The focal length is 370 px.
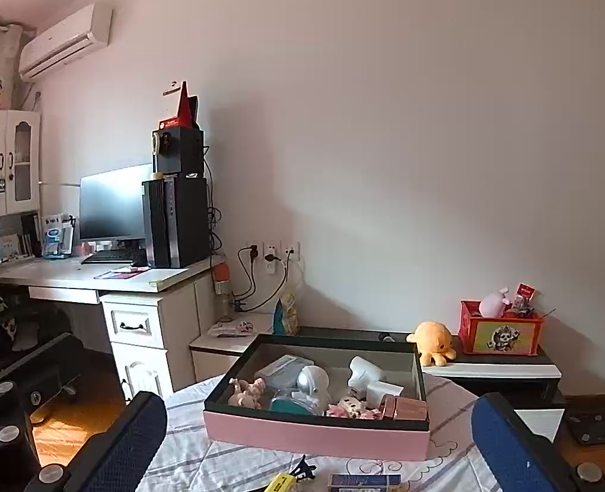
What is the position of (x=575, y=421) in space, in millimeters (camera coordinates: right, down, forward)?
(1328, 803, 1248)

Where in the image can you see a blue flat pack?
(363,482)

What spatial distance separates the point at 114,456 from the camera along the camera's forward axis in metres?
0.072

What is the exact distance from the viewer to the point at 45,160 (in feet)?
6.597

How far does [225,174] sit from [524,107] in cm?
141.4

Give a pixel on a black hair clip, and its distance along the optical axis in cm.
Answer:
(303, 470), 35.2 cm

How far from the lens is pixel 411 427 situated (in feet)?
1.205

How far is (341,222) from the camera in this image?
1.586m

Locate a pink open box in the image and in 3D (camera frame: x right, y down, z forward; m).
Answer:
[318,434], at (0.018, 0.220, 0.388)

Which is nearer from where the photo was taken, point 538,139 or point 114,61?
point 538,139

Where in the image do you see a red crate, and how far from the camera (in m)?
(500, 335), 1.263 m

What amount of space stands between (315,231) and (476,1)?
1388mm

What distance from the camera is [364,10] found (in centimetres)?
144.8

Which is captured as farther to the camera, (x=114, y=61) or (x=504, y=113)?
(x=114, y=61)

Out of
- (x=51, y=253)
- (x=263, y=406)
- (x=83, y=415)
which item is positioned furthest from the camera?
(x=51, y=253)

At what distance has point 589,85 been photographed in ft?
4.000

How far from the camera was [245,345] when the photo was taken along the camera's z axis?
137.0cm

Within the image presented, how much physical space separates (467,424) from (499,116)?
55.34 inches

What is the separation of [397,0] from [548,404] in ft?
6.101

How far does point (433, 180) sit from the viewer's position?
147.1cm

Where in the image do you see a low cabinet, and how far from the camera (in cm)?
[494, 365], 118.5 cm

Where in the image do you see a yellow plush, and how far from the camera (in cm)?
[432, 339], 125.8 cm

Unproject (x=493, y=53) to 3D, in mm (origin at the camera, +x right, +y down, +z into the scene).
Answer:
(841, -910, 1334)
